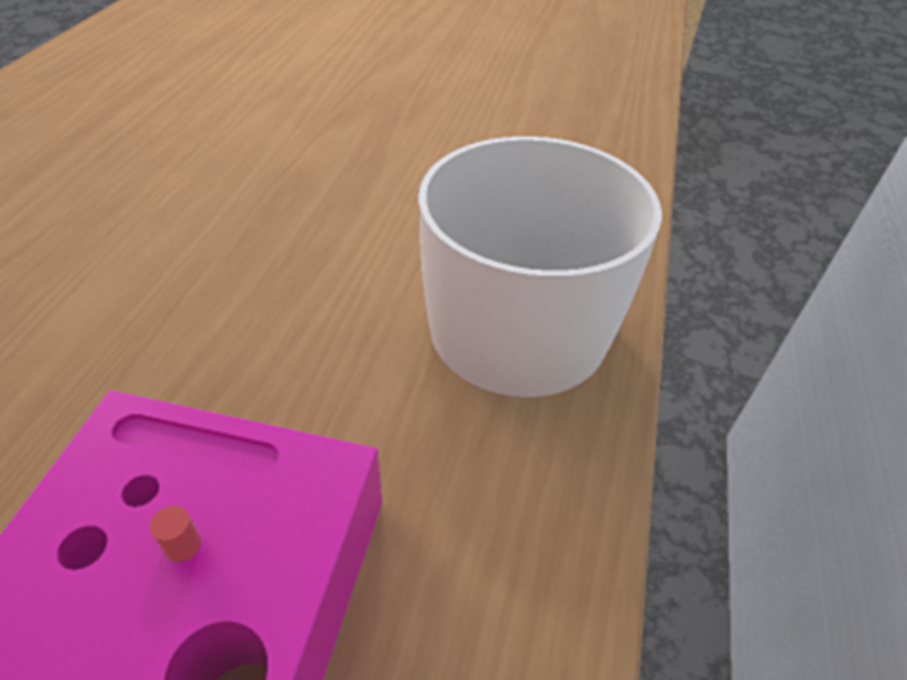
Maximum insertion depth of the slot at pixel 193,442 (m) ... 0.004
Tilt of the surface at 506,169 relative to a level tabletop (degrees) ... 88
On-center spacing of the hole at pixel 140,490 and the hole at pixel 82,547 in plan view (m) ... 0.025
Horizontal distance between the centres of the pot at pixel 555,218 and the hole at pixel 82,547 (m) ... 0.219
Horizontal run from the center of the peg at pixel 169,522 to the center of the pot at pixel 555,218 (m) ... 0.195
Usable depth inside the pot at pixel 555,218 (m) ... 0.080
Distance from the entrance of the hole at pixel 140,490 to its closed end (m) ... 0.012
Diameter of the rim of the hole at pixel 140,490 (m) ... 0.013
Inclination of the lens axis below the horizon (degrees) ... 46
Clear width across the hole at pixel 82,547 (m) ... 0.016
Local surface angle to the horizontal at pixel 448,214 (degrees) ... 87
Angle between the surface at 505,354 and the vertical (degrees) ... 5
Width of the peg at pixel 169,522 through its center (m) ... 0.012
